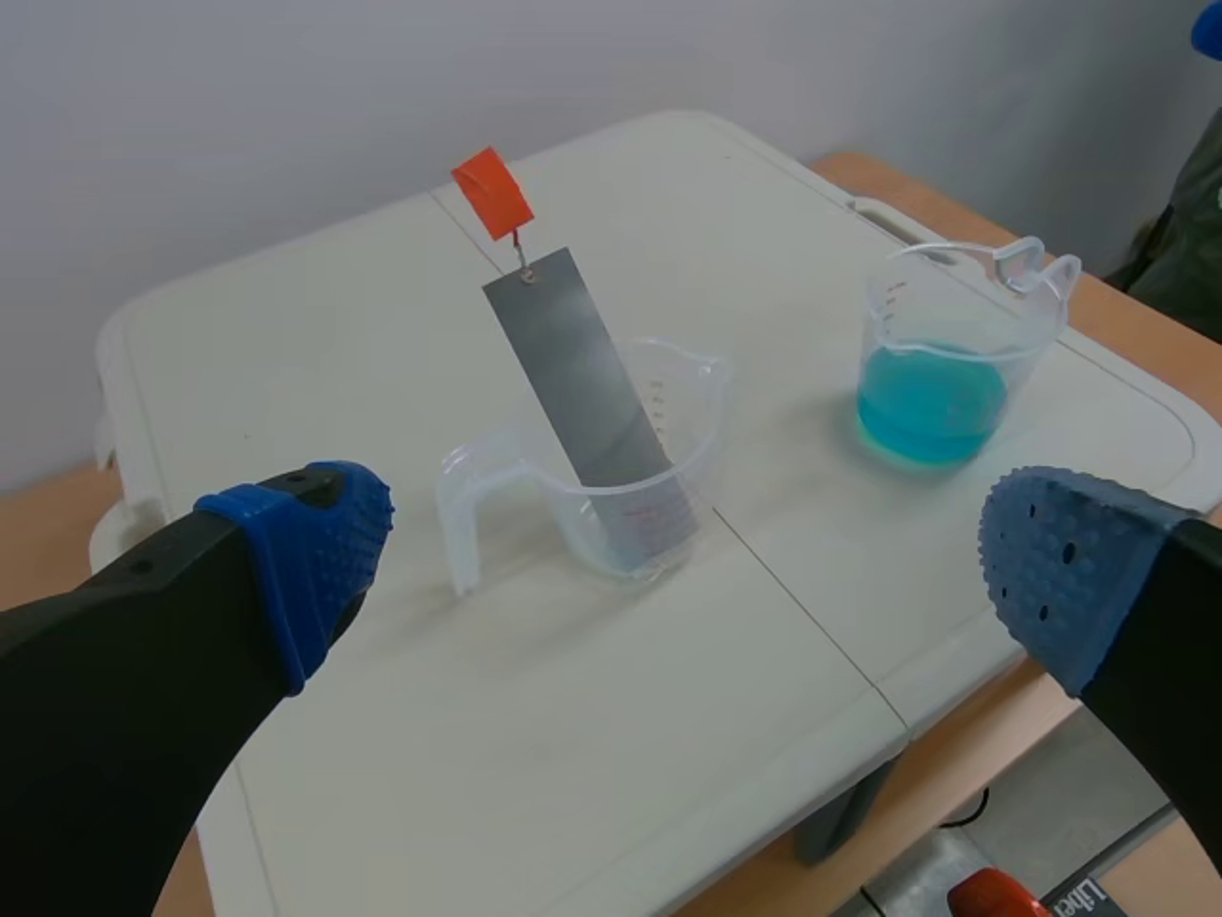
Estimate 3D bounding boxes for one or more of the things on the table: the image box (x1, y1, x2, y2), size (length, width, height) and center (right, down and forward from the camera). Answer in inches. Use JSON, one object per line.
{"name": "clear plastic measuring cup", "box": [435, 340, 729, 596], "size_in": [5.5, 2.9, 3.4], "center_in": [-0.4, 0.7, 14.0]}

